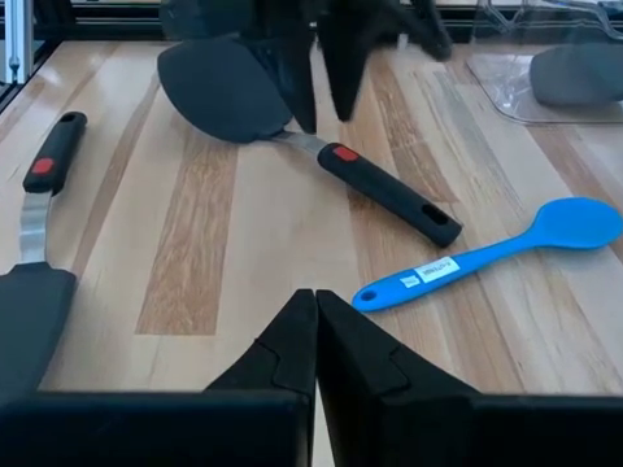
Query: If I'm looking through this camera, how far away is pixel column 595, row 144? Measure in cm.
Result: Close to 39.2 centimeters.
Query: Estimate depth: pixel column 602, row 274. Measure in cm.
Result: The depth is 28.7 centimeters.
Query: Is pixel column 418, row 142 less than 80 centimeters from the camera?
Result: yes
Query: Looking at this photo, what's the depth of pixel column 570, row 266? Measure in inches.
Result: Roughly 11.4 inches from the viewpoint.
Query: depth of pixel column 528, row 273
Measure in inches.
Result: 11.2 inches, roughly.
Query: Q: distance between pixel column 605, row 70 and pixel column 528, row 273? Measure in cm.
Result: I get 24.5 centimeters.
